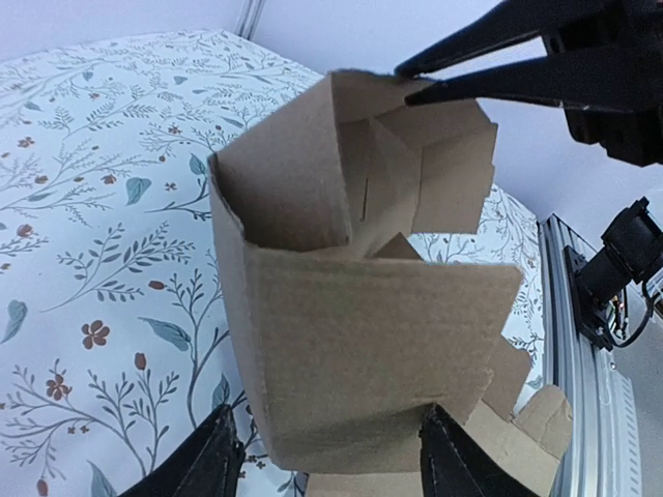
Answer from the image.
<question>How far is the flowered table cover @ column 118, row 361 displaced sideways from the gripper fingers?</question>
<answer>left: 10.6 centimetres</answer>
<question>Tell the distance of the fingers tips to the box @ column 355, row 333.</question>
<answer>3.5 centimetres</answer>
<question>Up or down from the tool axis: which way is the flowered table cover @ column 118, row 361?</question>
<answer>down</answer>
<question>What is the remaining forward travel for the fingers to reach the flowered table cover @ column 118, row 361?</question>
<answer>4.8 centimetres</answer>
